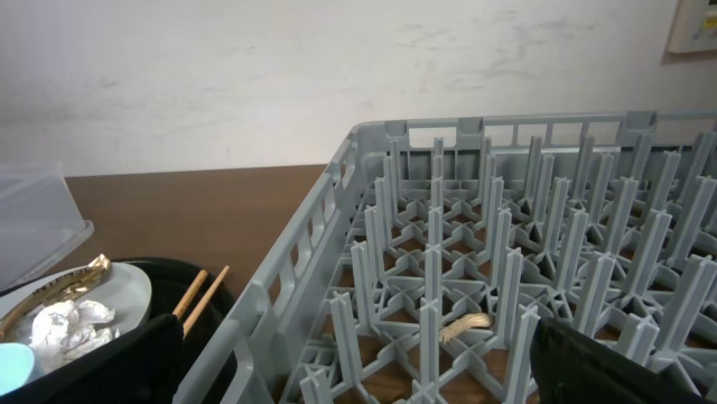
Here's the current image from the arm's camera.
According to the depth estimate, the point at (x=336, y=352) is 11 in from the camera.
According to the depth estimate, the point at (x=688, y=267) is 9 in from the camera.
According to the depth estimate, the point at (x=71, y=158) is 29 in from the camera.
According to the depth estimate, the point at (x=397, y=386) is 10 in from the camera.
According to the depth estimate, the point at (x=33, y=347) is 11 in from the camera.
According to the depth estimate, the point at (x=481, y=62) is 21 in from the camera.
